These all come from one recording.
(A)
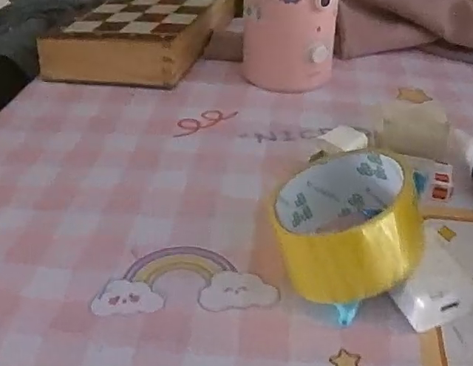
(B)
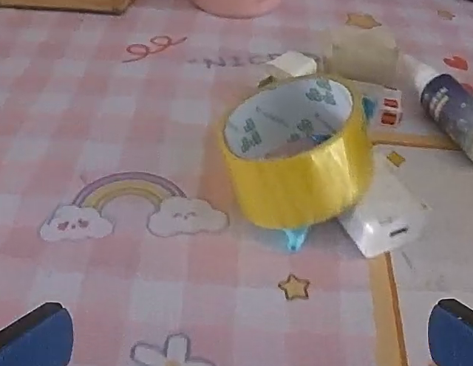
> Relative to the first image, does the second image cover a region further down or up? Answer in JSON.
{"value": "down"}
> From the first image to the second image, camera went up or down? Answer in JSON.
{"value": "down"}
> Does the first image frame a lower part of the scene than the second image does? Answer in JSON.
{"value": "no"}
